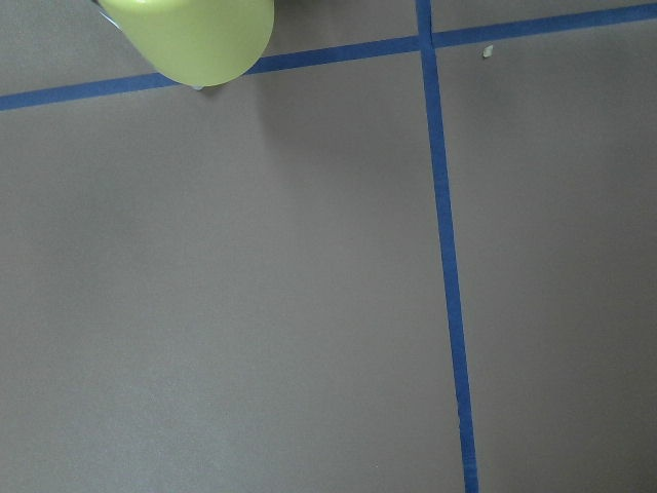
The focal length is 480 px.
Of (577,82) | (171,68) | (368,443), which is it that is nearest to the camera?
(171,68)

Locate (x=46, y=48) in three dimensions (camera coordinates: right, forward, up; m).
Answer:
(-0.196, 0.331, 0.140)

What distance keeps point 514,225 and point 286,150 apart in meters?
0.166

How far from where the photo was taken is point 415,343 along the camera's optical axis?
34.2 centimetres

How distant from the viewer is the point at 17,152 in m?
0.339

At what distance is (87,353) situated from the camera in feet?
1.160

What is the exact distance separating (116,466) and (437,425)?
0.801 feet

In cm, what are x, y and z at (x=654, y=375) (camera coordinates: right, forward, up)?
(23.1, 33.7, -8.9)

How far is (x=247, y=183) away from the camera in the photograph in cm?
33.5

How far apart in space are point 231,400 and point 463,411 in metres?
0.169

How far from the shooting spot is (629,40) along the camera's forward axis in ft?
1.029

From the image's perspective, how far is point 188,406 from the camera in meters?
0.354

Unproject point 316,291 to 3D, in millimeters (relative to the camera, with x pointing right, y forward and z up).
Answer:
(-9, 341, -30)

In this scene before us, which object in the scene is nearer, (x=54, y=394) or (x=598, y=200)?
(x=598, y=200)

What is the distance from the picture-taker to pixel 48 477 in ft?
1.198

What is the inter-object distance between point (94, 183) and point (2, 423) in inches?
7.85

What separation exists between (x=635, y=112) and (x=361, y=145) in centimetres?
18.4

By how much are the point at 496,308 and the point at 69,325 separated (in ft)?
1.017

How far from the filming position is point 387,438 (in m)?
0.350

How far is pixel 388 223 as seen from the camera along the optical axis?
334mm

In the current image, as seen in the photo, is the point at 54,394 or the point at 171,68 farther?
the point at 54,394

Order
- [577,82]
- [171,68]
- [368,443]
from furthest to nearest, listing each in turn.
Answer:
[368,443]
[577,82]
[171,68]
